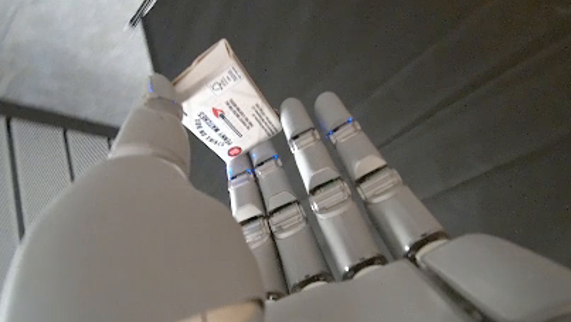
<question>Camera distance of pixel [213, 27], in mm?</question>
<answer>836 mm</answer>
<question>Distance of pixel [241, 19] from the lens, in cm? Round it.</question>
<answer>78 cm</answer>
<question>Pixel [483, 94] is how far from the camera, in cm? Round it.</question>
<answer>47 cm</answer>
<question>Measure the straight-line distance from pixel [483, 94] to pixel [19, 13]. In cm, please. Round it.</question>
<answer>127 cm</answer>
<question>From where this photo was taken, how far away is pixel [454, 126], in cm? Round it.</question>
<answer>49 cm</answer>
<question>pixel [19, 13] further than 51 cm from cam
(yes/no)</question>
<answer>Yes</answer>
